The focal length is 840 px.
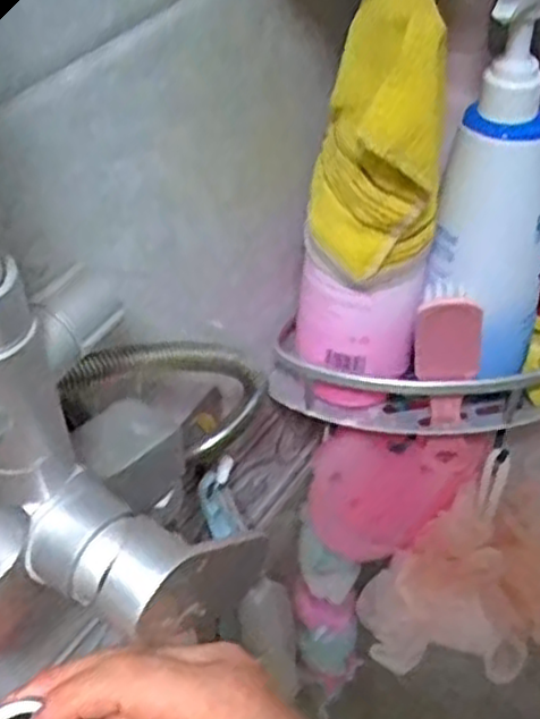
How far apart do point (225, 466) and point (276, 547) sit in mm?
169

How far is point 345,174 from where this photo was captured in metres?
0.42

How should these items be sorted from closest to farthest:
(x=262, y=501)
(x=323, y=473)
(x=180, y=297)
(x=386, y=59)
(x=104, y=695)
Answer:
(x=104, y=695) → (x=386, y=59) → (x=180, y=297) → (x=323, y=473) → (x=262, y=501)

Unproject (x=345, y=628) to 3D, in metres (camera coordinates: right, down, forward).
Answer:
(0.063, 0.226, 0.691)

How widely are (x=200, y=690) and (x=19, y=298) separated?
0.15 m

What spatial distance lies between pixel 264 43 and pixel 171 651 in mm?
281

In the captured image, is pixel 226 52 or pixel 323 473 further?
pixel 323 473

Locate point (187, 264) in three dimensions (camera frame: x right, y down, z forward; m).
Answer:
(-0.041, -0.047, 0.424)

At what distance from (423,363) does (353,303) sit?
51mm

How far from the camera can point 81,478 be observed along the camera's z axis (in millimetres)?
334

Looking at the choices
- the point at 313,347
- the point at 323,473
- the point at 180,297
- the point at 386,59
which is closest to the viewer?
the point at 386,59

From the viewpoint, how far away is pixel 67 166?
0.34 metres

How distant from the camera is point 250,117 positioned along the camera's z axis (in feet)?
1.40

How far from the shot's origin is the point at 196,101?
0.39 metres

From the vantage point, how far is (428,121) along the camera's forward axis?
0.37 m

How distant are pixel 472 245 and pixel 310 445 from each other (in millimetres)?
235

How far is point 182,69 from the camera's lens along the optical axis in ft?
1.21

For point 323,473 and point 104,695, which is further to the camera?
point 323,473

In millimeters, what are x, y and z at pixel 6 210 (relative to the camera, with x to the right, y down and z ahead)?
(-97, -54, 318)

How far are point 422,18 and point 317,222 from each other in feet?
0.39

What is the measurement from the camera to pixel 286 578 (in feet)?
2.22

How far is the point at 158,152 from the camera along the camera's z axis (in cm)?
37.5

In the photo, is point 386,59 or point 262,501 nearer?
point 386,59
